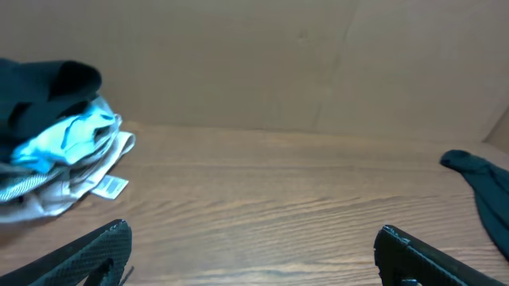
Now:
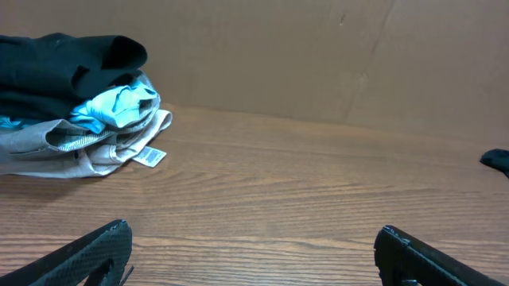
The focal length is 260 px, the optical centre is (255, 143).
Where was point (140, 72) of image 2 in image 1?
[96, 95]
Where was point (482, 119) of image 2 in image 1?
[440, 121]
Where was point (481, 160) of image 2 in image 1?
[440, 162]
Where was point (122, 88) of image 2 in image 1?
[72, 120]
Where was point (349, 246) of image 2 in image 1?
[317, 269]
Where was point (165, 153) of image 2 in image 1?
[127, 181]
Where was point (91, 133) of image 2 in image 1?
[37, 172]
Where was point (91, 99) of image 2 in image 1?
[36, 137]
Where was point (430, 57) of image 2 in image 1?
[391, 66]
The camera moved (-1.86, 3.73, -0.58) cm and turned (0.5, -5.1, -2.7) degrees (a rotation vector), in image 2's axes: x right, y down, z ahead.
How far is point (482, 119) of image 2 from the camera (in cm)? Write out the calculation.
In image 1: (440, 121)
Lens distortion: small
Corrected for the turn = (440, 121) rotated by (-0.5, 5.1, 2.7) degrees = (478, 132)
Disparity in y = 132 - 119 = 13 px
Pixels from centre = 132 - 143 = -11 px
Depth = (focal length · move down - pixels from centre · move ahead) / disparity = (260 · 3.73 - (-11) · (-0.58)) / 13 = (969.8 - 6.38) / 13 = 963.42 / 13 = 74.1 cm
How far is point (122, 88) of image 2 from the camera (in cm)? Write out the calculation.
In image 1: (72, 120)
Lens distortion: small
Corrected for the turn = (72, 120) rotated by (-0.5, 5.1, 2.7) degrees = (106, 116)
Disparity in y = 116 - 88 = 28 px
Pixels from centre = 116 - 143 = -27 px
Depth = (focal length · move down - pixels from centre · move ahead) / disparity = (260 · 3.73 - (-27) · (-0.58)) / 28 = (969.8 - 15.66) / 28 = 954.14 / 28 = 34.1 cm
